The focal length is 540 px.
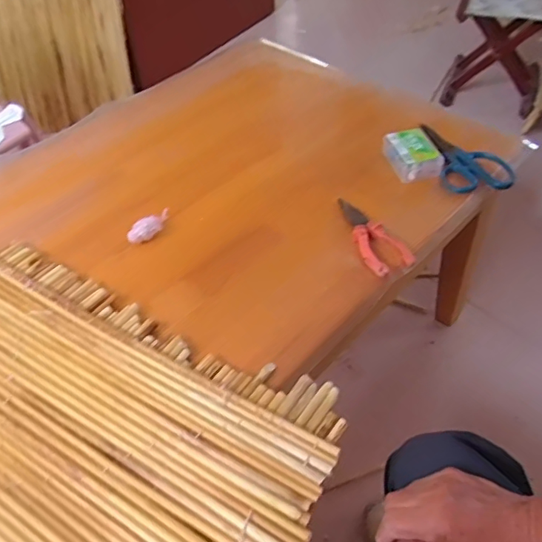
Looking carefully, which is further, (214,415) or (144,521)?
(214,415)

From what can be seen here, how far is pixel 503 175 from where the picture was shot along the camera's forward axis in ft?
2.347

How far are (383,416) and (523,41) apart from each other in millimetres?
1056

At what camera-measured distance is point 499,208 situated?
106.8cm

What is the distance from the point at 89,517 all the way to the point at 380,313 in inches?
28.86

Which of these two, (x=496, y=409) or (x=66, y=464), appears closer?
(x=66, y=464)

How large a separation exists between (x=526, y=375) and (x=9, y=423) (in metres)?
0.820

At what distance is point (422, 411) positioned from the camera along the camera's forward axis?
1.014m

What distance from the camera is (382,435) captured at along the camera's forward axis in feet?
3.317

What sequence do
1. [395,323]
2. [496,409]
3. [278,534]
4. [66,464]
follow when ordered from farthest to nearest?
[395,323], [496,409], [66,464], [278,534]

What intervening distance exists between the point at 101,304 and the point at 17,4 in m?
1.134

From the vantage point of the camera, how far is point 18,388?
21.40 inches

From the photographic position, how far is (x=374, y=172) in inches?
30.28

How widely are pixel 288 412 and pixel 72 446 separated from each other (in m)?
0.201

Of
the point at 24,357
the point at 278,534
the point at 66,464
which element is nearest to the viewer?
the point at 278,534

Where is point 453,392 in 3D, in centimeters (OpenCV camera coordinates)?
(33.9, 22.6, 100.0)

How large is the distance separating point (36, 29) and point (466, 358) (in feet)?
4.377

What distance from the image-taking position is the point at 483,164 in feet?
2.378

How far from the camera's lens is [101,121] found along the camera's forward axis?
85.7 cm

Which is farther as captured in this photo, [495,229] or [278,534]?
[495,229]

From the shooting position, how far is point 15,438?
1.668ft

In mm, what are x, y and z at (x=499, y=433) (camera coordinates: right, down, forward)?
(411, 292, 969)

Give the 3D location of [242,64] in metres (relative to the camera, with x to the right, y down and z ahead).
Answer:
(-0.049, -0.357, 0.915)
